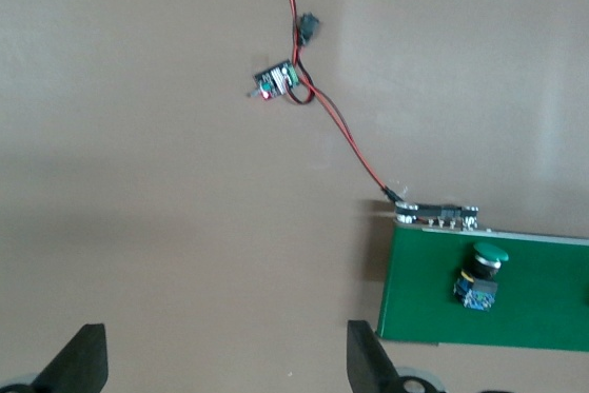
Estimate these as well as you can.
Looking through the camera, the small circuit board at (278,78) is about 52 cm away.
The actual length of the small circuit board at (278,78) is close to 6 cm.
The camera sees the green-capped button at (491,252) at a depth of 50 cm.
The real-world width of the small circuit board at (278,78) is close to 4 cm.
